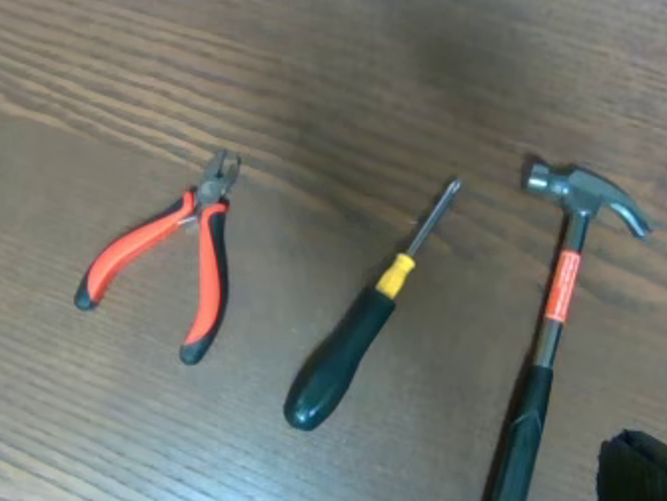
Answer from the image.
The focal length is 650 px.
Operator: What advance is still needed to bring the fingertips level with the black-handled screwdriver near 324,380 (millimeters)? A rough figure will do.
Robot: 179
Operator: How far is the small hammer from where the picture was taken (millimeters)? A rough figure will do.
Robot: 332
Operator: Relative to the gripper, is the small hammer on the left? Yes or no?
Robot: No
Operator: how far is the black-handled screwdriver near 324,380 off the gripper centerline, left or right (millimeters)? A rough figure will do. Positive means right.
Robot: 19
